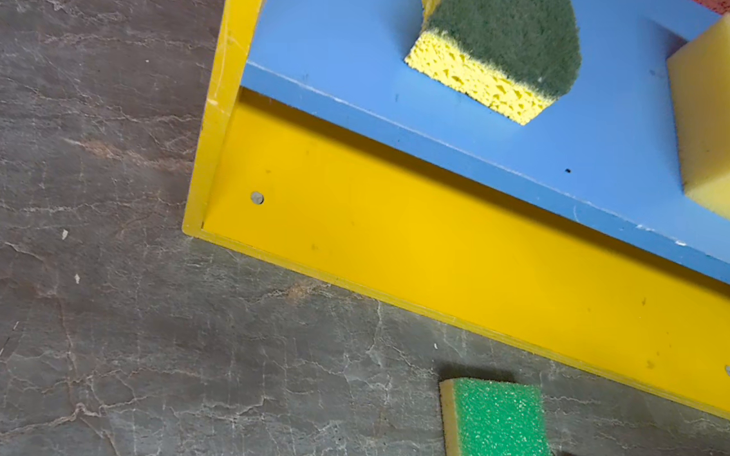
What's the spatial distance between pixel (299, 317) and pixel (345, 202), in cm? 9.0
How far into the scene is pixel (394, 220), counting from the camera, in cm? 34.8
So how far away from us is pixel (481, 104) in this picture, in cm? 22.1
